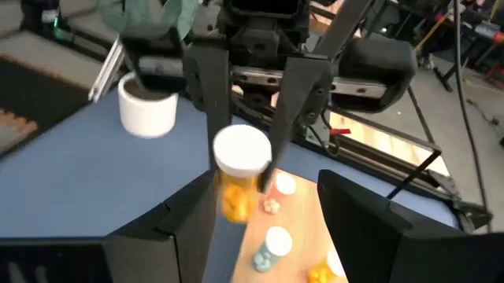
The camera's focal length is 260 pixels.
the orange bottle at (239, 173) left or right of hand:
Left.
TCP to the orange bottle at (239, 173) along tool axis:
0.6 cm.
